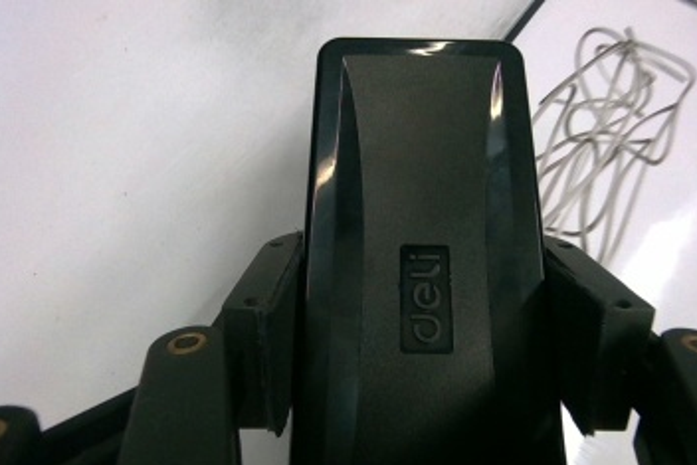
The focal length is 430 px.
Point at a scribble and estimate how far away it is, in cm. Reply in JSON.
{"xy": [600, 129], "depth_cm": 15.3}
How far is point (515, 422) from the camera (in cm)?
7.1
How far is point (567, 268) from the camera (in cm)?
7.7
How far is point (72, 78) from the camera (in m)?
0.158
